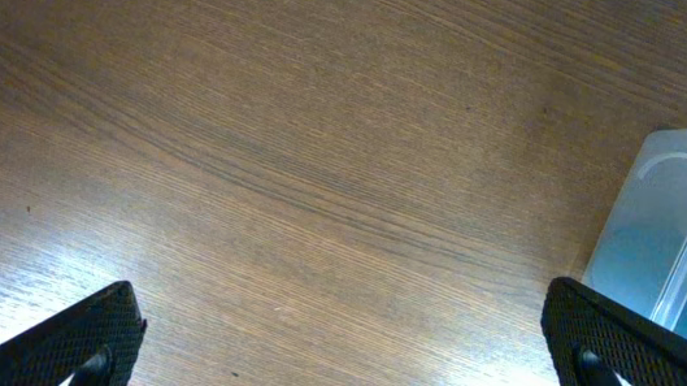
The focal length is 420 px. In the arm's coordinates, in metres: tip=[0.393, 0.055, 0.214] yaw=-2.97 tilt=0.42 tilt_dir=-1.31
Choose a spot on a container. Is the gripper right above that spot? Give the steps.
Container: at (675, 260)
Going straight down, the gripper lands at: (356, 186)
Error right in the picture: about 0.161 m
Error up in the picture: about -0.023 m
Picture right, in the arm's axes = (cos(yaw), sin(yaw)) = (cos(-2.97), sin(-2.97)) = (-0.985, -0.171)
Picture up, in the arm's axes = (-sin(yaw), cos(yaw)) = (0.171, -0.985)
Move = error right * picture right + error up * picture up = 0.161 * (-0.985, -0.171) + (-0.023) * (0.171, -0.985) = (-0.163, -0.005) m
New position = tip + move = (0.393, 0.055) + (-0.163, -0.005) = (0.230, 0.050) m
Distance to move = sqrt((-0.163)^2 + (-0.005)^2) = 0.163 m
Lined up (within 0.02 m)? 0.163 >= 0.02, so no
